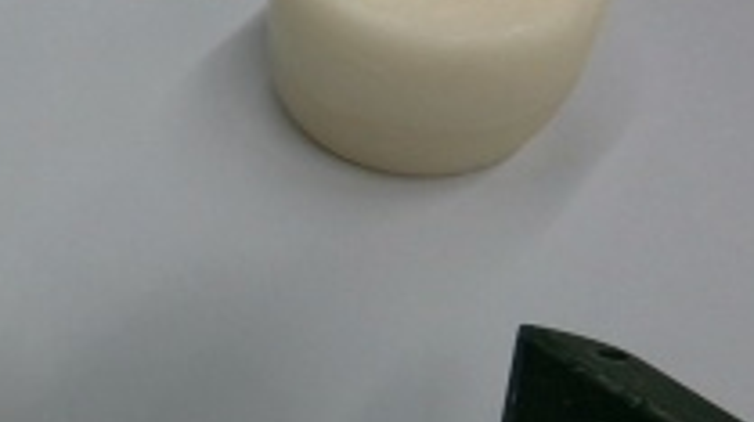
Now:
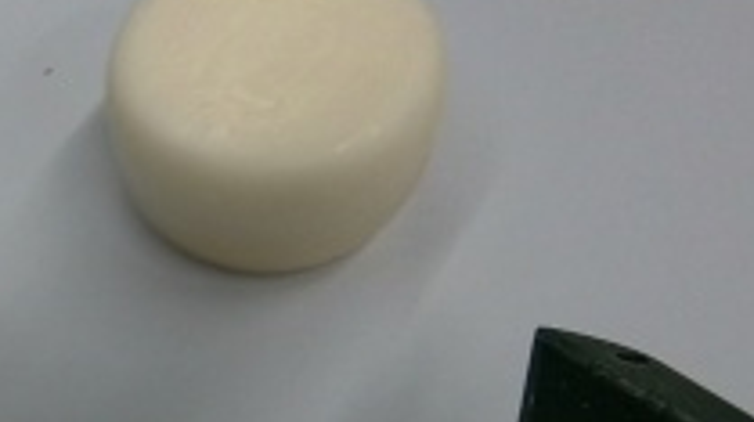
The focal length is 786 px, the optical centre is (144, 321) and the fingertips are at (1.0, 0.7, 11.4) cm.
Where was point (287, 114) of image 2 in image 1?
[457, 3]
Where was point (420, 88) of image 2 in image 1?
out of view
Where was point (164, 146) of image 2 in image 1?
[335, 21]
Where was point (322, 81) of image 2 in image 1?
out of view
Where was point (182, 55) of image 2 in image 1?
out of view
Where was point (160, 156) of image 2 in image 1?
[330, 31]
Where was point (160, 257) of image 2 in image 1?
[296, 158]
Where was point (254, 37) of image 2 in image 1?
out of view
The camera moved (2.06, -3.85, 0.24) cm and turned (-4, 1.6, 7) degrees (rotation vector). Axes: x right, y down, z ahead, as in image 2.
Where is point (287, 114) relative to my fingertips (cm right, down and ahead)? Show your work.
Match in image 1: (457, 3)
Lens distortion: small
Without the rotation = (457, 3) rotated by (4, -1.6, -7) degrees = (397, -95)
Parallax in y = -95 - 114 = -209 px
Pixels from centre = -95 - 321 = -416 px
Depth = (focal length * move down - pixels from centre * move ahead) / parallax = (786 * (-3.85) - (-416) * 0.24) / (-209) = (-3026.1 - (-99.84)) / (-209) = -2926.26 / (-209) = 14.0 cm
Right of the camera = (x - centre x) * depth / focal length = (287 - 144) * 14.0 / 786 = 2.5 cm
Down from the camera = (y - centre y) * depth / focal length = (114 - 321) * 14.0 / 786 = -3.7 cm
From the fingertips = (right, down, depth) - fingertips = (2.5, -3.7, 14.0) - (1.0, 0.7, 11.4) = (1.5, -4.4, 2.6) cm
Would closing now pinch that exact spot? no
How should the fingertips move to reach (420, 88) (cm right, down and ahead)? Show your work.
Match in image 1: out of view, so can't triangulate
Estimated depth ~ 13.7 cm
Right of the camera = (x - centre x) * depth / focal length = (420 - 144) * 13.7 / 786 = 4.8 cm
Down from the camera = (y - centre y) * depth / focal length = (88 - 321) * 13.7 / 786 = -4.1 cm
From the fingertips = (right, down, depth) - fingertips = (4.8, -4.1, 13.7) - (1.0, 0.7, 11.4) = (3.8, -4.8, 2.3) cm
Would closing now pinch that exact spot? no
